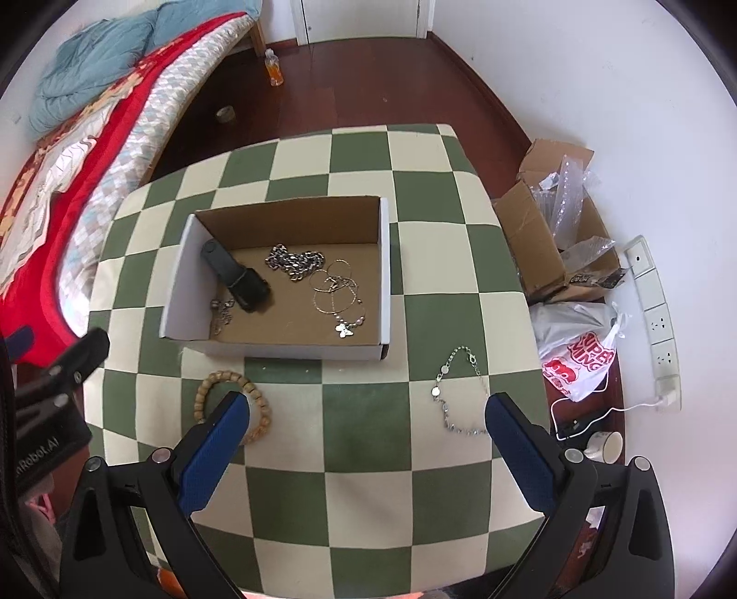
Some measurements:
Q: Measure the straight-line distance from the point at 420,304 to the cardboard box seen at 386,258.
A: 7.9cm
Q: Out of the point at 273,338 and the white plastic bag, which one is the farther away?
A: the white plastic bag
Q: The black watch seen at 235,277 from the point at 608,363, distance?
A: 70.7cm
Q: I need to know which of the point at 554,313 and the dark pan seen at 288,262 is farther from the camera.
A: no dark pan visible
Q: Where in the image do you see the green-and-cream checked table, and how far from the camera (in centimetres)?
A: 364,406, 23.4cm
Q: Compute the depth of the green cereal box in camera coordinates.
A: not found
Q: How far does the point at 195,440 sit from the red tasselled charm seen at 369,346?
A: no red tasselled charm in this image
Q: Relative to the camera, is the point at 474,174 nearer than the point at 250,82?
A: yes
